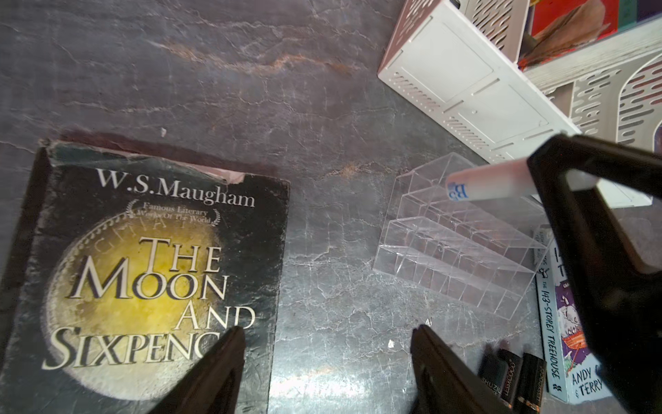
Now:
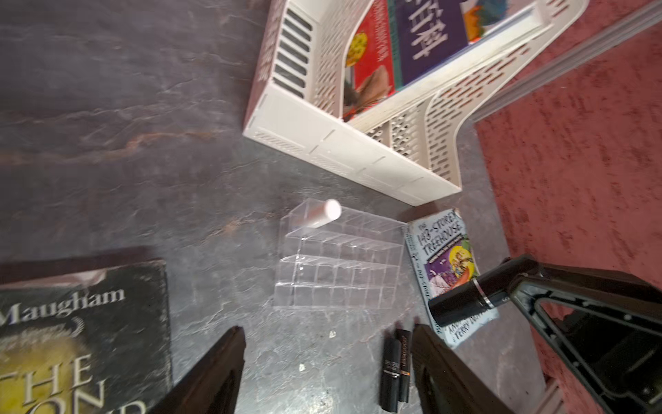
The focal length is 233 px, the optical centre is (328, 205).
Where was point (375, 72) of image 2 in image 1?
[578, 9]
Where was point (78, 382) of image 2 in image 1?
[209, 268]
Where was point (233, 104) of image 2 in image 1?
[372, 41]
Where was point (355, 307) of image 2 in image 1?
[460, 304]
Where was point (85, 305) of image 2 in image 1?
[224, 201]
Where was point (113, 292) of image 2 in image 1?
[246, 197]
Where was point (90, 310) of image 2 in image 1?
[227, 207]
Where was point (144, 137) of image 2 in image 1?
[290, 58]
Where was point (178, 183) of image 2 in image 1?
[310, 112]
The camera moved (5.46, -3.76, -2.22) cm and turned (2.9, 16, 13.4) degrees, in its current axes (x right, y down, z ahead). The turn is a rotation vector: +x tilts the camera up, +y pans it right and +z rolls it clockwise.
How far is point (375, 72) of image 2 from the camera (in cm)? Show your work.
In image 1: (578, 9)
Lens distortion: small, but non-square pixels can throw off triangulation
Depth ≈ 28.0 cm
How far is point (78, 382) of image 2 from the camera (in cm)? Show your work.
In image 1: (209, 268)
Lens distortion: small, but non-square pixels can throw off triangulation
Depth ≈ 15.1 cm
